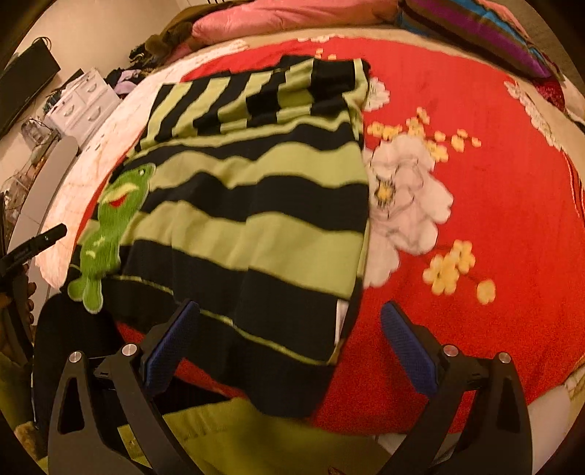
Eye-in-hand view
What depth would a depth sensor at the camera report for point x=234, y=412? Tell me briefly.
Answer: 15.3 cm or so.
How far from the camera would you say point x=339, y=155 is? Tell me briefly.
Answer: That's 18.0 cm.
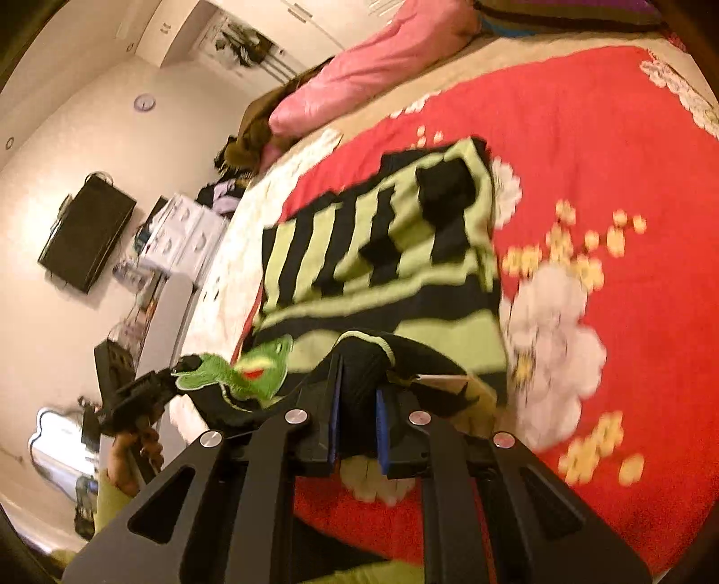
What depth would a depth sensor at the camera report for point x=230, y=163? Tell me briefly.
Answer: 104.1 cm or so.
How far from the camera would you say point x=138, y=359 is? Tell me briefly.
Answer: That's 119.0 cm.
